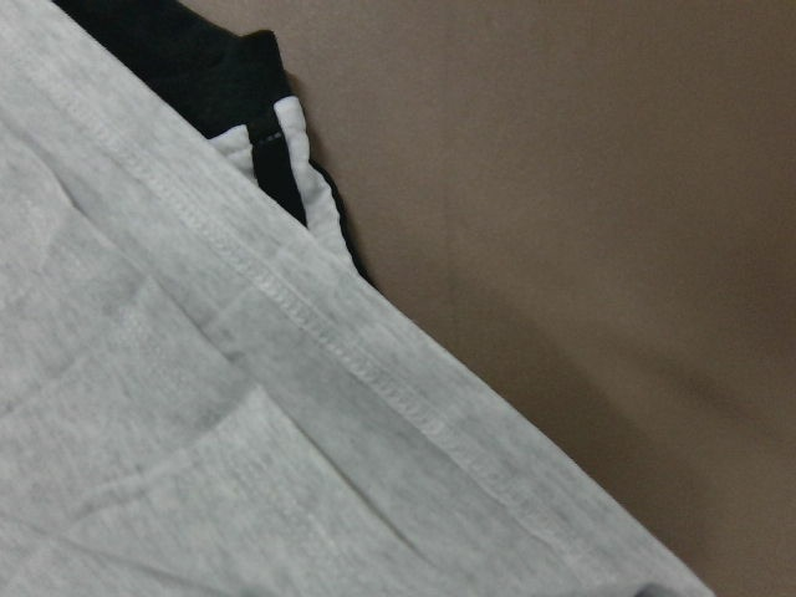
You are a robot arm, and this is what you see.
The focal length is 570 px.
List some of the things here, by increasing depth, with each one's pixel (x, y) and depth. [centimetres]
1. light gray shirt: [199, 396]; 16.2 cm
2. black and white garment: [234, 90]; 16.8 cm

